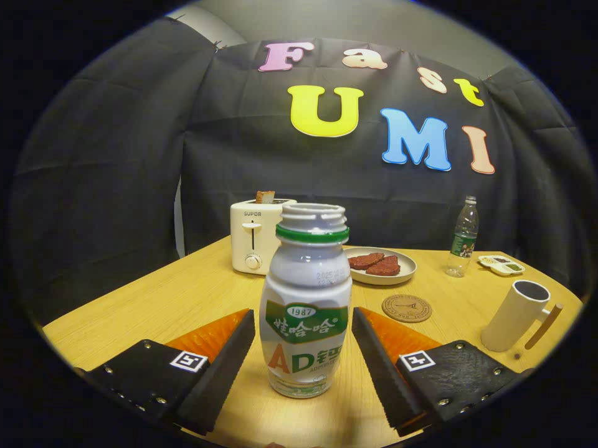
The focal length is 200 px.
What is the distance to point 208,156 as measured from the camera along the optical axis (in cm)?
74.8

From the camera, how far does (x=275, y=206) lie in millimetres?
380

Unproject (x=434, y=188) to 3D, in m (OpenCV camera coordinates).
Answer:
(0.555, -0.169, 0.678)

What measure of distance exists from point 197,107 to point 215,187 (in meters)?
0.486

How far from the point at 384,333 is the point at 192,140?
97.8 cm

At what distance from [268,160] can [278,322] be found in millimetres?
730

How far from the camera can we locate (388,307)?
27.6 cm

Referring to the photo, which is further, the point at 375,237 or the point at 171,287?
the point at 375,237

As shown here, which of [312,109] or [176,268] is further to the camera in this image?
[312,109]

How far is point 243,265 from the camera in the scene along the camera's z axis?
0.396m

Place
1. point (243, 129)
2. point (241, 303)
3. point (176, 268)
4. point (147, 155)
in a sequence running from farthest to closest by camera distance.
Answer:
1. point (243, 129)
2. point (147, 155)
3. point (176, 268)
4. point (241, 303)

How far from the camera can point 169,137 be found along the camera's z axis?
2.043ft

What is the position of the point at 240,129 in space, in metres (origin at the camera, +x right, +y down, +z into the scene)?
(-0.243, -0.446, 0.712)

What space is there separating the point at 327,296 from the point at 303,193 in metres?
0.676

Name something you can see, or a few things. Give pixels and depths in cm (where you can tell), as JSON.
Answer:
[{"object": "wooden table", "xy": [152, 311], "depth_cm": 21.3}, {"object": "clear water bottle", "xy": [463, 238]}, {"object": "uncapped white juice bottle", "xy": [306, 305], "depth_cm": 9.5}, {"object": "round brown coaster", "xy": [407, 308], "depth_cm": 26.7}, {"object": "small divided dish", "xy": [501, 265]}, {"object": "white cup", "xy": [517, 314]}]

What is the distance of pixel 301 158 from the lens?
723 millimetres

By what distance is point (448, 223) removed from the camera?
696mm

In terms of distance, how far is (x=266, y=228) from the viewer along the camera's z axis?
1.240ft
